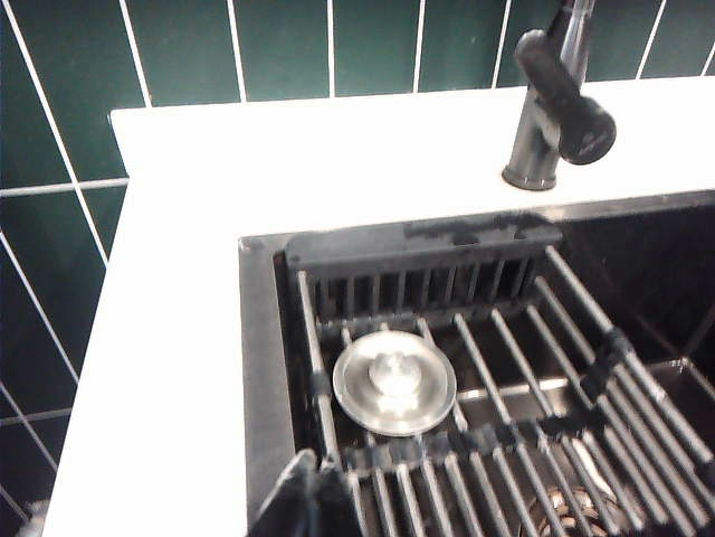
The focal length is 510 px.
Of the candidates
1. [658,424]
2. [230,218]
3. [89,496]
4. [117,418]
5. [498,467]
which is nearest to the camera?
[89,496]

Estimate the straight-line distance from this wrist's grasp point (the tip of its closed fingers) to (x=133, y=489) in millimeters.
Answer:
180

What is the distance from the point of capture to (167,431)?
256mm

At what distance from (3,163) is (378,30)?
1.091 feet

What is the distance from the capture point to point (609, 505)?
312mm

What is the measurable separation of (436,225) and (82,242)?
0.34 m

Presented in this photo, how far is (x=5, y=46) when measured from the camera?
372 mm

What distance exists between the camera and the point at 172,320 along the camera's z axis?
0.32 m

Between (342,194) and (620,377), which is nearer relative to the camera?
(620,377)

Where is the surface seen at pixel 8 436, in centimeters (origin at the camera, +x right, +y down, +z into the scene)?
(-44.6, 20.7, 63.0)

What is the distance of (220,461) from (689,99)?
569 mm

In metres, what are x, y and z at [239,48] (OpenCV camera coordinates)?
(-0.103, -0.178, 0.411)

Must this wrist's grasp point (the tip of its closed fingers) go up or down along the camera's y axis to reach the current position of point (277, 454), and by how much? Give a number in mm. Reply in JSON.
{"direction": "down", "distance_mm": 52}

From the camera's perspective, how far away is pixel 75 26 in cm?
37.5

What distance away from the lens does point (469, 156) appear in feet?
1.63

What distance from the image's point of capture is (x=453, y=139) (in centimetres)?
49.0

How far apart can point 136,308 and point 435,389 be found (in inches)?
7.98

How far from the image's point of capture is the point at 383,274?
1.244 ft

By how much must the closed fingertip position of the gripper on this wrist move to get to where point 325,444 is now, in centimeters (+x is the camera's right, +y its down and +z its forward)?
(-1.2, 5.2, 16.7)

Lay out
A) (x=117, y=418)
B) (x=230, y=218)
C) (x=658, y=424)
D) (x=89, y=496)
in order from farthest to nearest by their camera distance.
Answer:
(x=230, y=218), (x=658, y=424), (x=117, y=418), (x=89, y=496)

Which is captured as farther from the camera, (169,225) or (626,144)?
(626,144)

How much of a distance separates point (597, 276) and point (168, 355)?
363mm

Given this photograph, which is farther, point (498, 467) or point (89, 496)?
point (498, 467)

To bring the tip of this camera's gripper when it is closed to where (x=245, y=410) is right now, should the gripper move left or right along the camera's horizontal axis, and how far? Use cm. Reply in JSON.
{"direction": "left", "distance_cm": 5.5}

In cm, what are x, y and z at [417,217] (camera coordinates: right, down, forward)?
(4.1, -4.3, 41.4)

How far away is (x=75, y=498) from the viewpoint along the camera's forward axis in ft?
0.75

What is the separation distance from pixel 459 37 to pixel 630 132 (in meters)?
0.23
